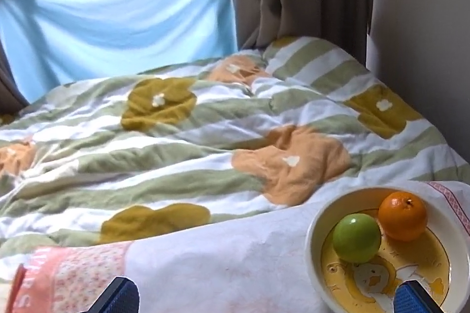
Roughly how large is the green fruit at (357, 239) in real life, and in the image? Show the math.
Physical size ≈ 5.2 cm
Endpoints: (357, 213), (357, 262)
Apparent size = 262 - 213 = 49 px
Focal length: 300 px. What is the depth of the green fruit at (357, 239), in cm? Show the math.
Depth = focal length · physical size / apparent size = 300 · 5.2 / 49 = 31.8 cm
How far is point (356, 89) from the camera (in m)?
0.921
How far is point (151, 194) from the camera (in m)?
0.656
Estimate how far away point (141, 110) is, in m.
0.850
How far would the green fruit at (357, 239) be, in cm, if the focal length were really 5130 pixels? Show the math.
Depth = focal length · physical size / apparent size = 5130 · 5.2 / 49 = 544.4 cm
